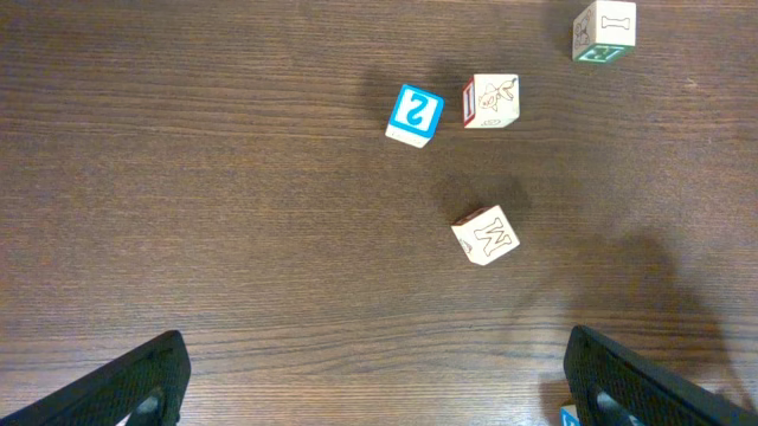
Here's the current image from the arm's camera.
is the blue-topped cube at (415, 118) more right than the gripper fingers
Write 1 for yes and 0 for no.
1
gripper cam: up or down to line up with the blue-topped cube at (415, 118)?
up
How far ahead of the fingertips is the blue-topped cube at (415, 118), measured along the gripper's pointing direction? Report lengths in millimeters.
184 millimetres
